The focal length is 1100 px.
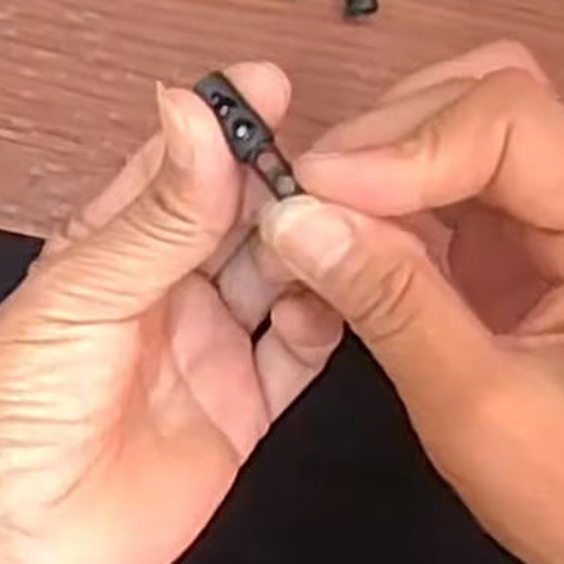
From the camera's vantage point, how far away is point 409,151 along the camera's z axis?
8.54 inches

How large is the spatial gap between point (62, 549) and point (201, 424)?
0.164ft

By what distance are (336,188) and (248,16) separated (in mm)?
136

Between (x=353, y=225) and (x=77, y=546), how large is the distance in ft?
0.31

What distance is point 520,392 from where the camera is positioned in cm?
21.7

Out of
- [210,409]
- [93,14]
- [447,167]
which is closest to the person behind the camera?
[447,167]

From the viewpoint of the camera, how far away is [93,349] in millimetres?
231

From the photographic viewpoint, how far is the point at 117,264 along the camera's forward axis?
234 mm

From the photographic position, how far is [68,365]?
0.23 metres

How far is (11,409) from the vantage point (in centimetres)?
22.8

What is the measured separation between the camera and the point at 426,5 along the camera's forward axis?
1.134ft

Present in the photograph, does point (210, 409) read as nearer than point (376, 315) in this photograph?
No

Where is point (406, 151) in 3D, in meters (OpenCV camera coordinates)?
(0.024, -0.025, 0.217)

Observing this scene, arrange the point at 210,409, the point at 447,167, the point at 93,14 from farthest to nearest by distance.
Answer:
the point at 93,14, the point at 210,409, the point at 447,167

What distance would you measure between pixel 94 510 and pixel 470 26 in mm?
193

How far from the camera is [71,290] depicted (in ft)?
0.76

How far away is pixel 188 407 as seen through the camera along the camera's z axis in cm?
27.3

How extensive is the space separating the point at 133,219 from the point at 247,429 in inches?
2.89

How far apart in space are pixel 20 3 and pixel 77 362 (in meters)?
0.15

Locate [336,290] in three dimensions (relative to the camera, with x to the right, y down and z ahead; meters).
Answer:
(0.011, 0.002, 0.228)

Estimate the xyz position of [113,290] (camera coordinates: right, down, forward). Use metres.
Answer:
(-0.036, 0.002, 0.234)

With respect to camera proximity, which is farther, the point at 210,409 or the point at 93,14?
the point at 93,14

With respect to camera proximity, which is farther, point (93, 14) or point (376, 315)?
point (93, 14)
